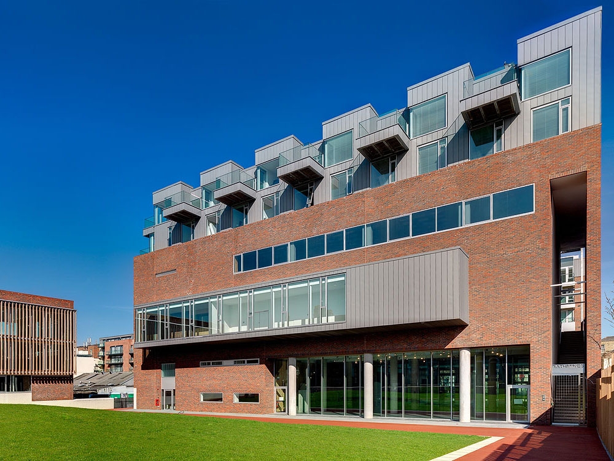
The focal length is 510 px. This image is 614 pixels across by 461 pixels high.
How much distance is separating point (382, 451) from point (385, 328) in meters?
11.6

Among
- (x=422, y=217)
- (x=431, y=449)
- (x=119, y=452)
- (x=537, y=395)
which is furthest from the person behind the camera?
(x=422, y=217)

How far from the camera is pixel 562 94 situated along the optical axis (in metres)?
24.3

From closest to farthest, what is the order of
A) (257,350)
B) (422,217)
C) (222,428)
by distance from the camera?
(222,428), (422,217), (257,350)

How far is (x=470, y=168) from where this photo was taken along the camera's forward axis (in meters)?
24.6

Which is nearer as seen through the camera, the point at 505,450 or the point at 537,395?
the point at 505,450

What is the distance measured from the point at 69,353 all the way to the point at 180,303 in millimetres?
20697

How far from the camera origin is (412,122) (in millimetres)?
29672

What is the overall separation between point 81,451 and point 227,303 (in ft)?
65.2

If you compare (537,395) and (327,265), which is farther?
(327,265)

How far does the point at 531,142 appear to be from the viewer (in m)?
24.7

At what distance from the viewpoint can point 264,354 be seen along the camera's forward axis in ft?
100

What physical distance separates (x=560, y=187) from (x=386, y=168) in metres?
9.77

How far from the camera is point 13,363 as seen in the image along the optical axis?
43.5 metres

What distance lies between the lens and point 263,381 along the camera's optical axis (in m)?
30.3

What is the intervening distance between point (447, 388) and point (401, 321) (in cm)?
386

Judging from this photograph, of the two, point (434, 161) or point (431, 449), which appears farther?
point (434, 161)

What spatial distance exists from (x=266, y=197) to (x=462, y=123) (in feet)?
46.8

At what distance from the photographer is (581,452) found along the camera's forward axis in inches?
549

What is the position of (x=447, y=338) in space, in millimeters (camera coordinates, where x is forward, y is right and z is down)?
(23766, 6534, 4997)

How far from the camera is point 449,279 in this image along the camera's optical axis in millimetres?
22453

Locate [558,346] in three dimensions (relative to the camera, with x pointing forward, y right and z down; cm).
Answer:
(2672, 1311, 607)

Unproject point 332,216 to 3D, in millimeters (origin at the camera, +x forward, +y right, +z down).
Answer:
(29391, 1461, -792)
